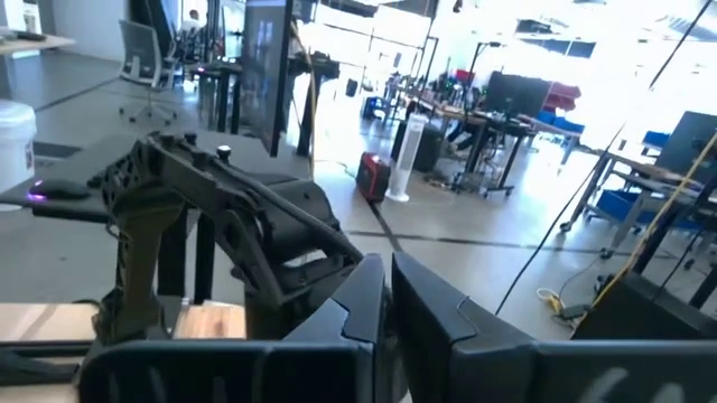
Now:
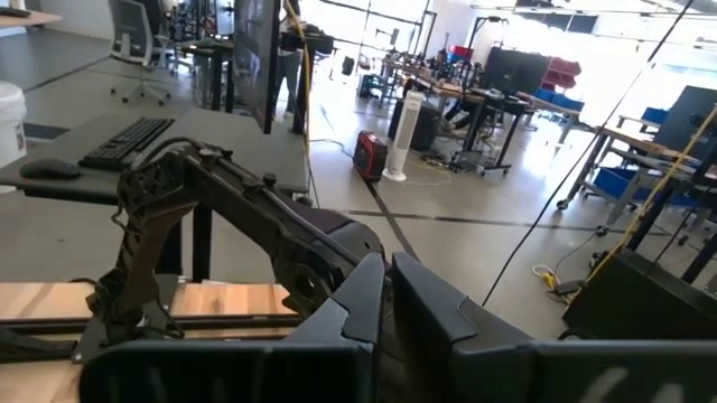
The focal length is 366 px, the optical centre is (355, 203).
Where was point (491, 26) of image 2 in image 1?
[491, 51]
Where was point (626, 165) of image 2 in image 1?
[629, 187]
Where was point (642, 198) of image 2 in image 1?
[646, 221]
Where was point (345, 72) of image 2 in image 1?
[349, 94]
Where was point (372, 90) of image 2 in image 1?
[375, 111]
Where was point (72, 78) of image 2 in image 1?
[82, 99]
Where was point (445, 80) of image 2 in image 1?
[447, 102]
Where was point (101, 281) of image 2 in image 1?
[103, 301]
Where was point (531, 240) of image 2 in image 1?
[536, 262]
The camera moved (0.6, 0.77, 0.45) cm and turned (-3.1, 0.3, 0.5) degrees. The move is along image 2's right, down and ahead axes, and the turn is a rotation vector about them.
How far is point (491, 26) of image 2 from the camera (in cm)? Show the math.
Match in image 1: (491, 51)
Lens distortion: small
Corrected for the turn = (491, 51) rotated by (3.1, -0.3, -0.5) degrees = (491, 26)
Parallax in x = 491 - 491 = 0 px, too small to triangulate
Depth by eye ≈ 533.1 cm
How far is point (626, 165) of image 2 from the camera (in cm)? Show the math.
Match in image 1: (629, 187)
Lens distortion: small
Corrected for the turn = (629, 187) rotated by (3.1, -0.3, -0.5) degrees = (627, 165)
Parallax in x = 627 - 626 = 1 px, too small to triangulate
Depth by eye ≈ 368.1 cm
